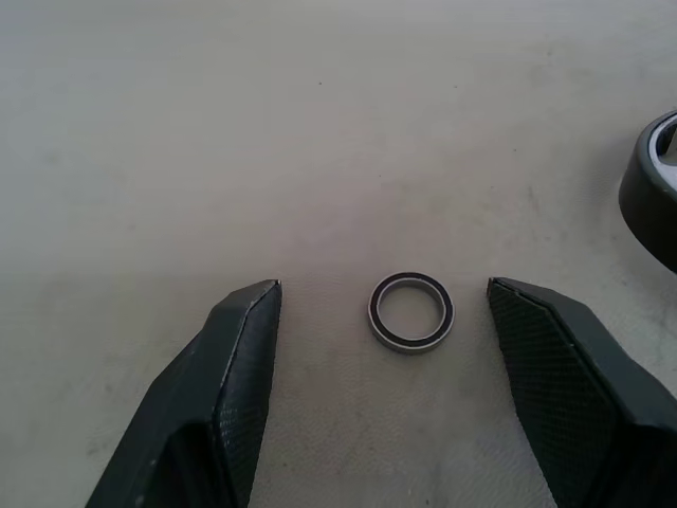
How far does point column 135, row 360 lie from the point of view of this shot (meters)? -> Around 0.096 m.
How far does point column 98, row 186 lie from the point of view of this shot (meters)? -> Around 0.129 m.
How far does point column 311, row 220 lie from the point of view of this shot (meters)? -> Around 0.118 m.
